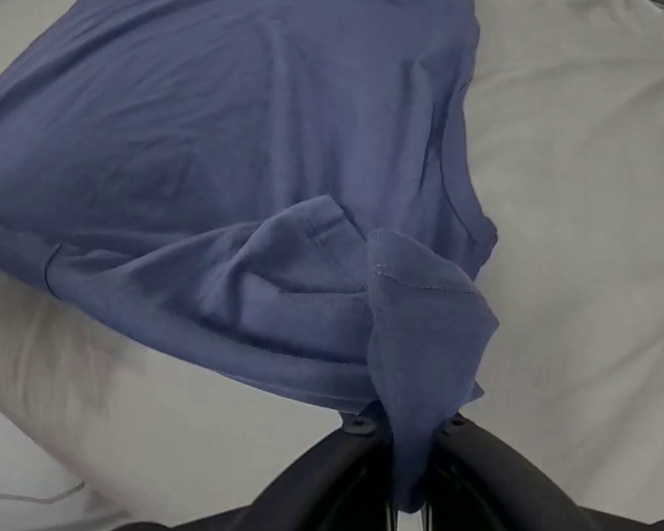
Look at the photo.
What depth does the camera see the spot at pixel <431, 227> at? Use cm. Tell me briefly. The spot at pixel <431, 227> sits 19.7 cm from the camera.
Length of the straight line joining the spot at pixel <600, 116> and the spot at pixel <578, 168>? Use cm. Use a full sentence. As the crow flies, the spot at pixel <600, 116> to the spot at pixel <578, 168> is 8.1 cm.
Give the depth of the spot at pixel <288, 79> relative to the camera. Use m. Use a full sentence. Seen from the camera, the spot at pixel <288, 79> lies at a depth of 0.267 m.
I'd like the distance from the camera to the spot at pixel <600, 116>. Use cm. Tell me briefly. The spot at pixel <600, 116> sits 24.1 cm from the camera.
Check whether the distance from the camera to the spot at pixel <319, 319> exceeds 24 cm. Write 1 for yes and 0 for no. 0
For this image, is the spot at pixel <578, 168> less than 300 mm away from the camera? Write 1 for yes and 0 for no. 1
